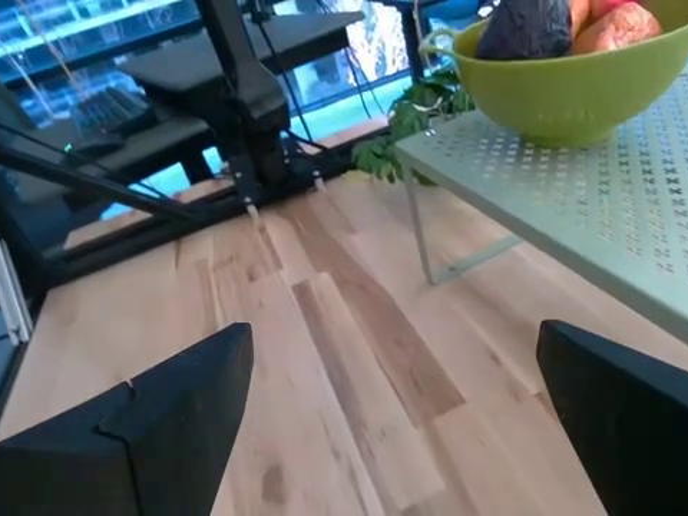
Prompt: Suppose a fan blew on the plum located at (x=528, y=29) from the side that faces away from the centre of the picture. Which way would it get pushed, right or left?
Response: left

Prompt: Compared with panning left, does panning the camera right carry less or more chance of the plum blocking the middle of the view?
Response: more

